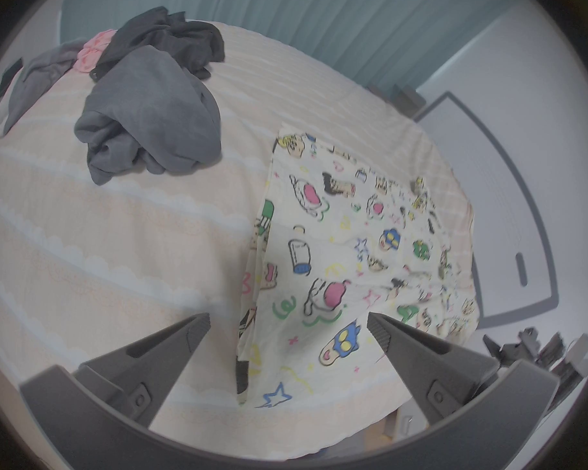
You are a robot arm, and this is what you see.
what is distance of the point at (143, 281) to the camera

It's 9.8cm away.

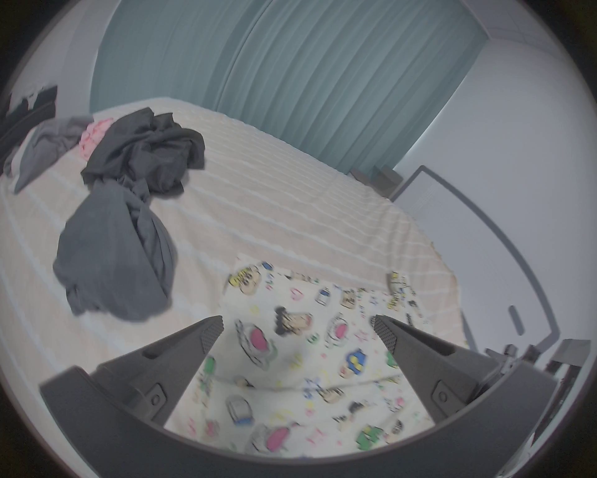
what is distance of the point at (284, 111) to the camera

It's 106.9cm away.

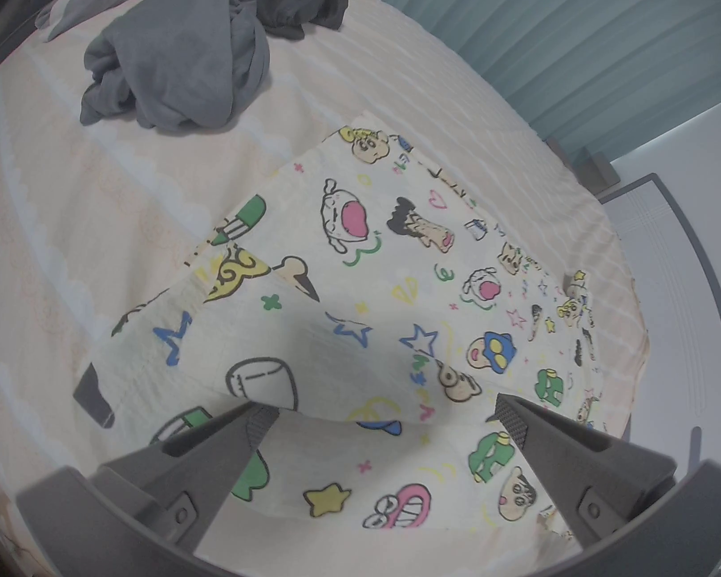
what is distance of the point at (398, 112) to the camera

It's 23.2cm away.

